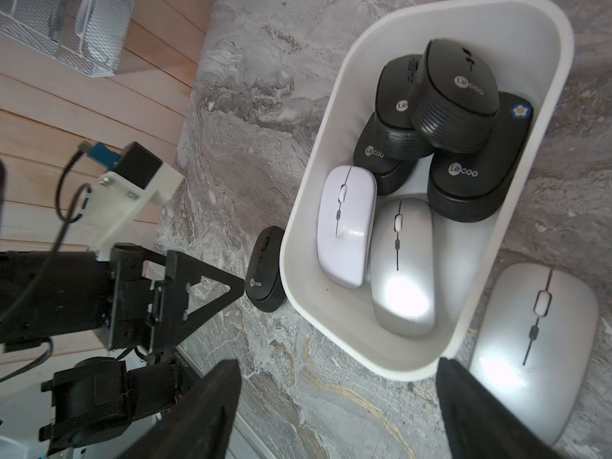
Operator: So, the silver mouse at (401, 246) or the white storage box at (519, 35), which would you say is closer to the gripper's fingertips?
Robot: The silver mouse.
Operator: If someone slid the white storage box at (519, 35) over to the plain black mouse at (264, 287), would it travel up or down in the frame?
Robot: Down.
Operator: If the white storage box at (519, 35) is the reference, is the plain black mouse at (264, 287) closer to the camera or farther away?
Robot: Farther.
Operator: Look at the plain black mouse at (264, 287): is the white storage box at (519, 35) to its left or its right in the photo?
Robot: Right.
